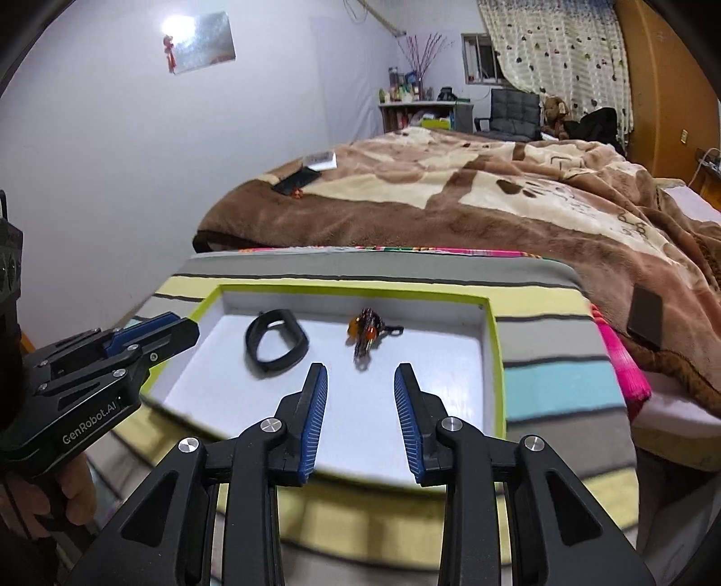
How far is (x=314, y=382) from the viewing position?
104 millimetres

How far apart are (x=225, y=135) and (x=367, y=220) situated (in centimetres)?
129.3

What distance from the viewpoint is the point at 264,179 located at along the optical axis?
2.653 feet

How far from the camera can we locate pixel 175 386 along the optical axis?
22.0 cm

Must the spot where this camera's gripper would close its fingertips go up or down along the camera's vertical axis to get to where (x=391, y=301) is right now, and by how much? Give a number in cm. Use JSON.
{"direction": "up", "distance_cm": 3.8}

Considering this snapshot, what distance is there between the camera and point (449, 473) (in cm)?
6.4

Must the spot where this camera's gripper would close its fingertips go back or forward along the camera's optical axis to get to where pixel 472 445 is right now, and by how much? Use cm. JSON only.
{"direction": "back", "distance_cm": 6.3}

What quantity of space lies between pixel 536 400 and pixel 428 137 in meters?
1.399

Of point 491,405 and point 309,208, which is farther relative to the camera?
point 309,208

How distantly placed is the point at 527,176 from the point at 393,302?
0.806 metres

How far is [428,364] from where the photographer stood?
209 millimetres

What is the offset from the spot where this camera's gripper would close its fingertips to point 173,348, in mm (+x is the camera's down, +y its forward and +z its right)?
(-10, 5, -109)

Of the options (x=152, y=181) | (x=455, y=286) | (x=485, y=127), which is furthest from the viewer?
(x=485, y=127)

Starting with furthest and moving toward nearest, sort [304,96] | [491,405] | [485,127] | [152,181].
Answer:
[485,127] > [304,96] > [152,181] > [491,405]

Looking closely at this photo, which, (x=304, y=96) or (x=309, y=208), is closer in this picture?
(x=309, y=208)

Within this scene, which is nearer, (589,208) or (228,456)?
(228,456)

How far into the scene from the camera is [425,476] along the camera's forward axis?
0.065 meters

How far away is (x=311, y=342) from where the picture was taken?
0.800ft

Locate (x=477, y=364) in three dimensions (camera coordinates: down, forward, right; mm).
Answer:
(48, 201, 93)

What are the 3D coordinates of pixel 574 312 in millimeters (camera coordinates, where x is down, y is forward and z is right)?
(10, 217, 217)

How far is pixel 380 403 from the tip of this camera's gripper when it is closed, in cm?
7.3

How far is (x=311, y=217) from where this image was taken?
1.991 ft

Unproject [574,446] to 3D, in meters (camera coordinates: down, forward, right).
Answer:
(0.099, 0.128, 0.149)

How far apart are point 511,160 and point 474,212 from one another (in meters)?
0.497

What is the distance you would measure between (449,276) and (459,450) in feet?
0.800

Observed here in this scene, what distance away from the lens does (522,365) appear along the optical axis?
0.192 meters

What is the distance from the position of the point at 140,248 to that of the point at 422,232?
4.570ft
